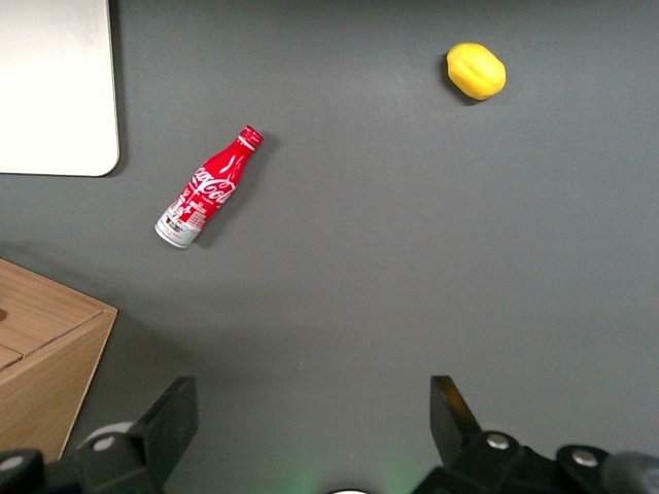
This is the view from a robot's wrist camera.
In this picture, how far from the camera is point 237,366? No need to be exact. 0.61 m
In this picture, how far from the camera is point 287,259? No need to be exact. 0.58 m
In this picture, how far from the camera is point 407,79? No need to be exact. 0.53 m
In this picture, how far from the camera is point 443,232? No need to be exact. 0.57 m
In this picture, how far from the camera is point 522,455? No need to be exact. 0.09 m
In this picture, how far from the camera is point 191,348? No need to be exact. 0.60 m
